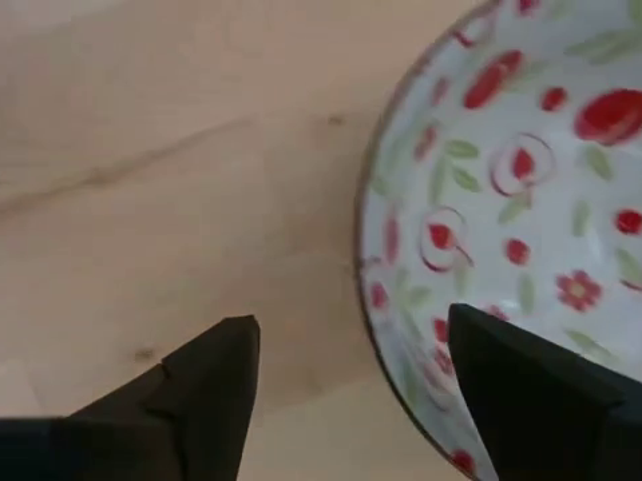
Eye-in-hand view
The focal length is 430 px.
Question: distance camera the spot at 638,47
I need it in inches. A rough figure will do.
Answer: Its depth is about 4 in.

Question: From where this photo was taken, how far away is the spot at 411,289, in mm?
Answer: Around 127 mm.

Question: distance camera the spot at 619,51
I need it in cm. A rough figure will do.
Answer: Approximately 11 cm.

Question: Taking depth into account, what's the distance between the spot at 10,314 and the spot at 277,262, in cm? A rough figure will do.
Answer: It's about 9 cm.

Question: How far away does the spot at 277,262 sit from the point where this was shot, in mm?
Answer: Close to 144 mm.

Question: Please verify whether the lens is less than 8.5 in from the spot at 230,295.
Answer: yes

